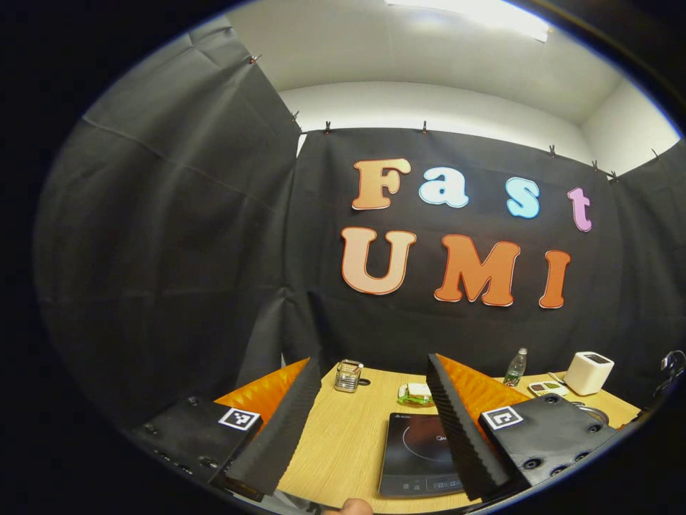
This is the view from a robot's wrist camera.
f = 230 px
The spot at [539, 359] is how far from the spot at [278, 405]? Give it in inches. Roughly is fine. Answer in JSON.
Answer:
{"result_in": 44}
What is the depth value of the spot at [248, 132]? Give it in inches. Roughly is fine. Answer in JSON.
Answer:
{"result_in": 30}
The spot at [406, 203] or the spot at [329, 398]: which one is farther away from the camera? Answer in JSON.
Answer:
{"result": "spot at [406, 203]"}
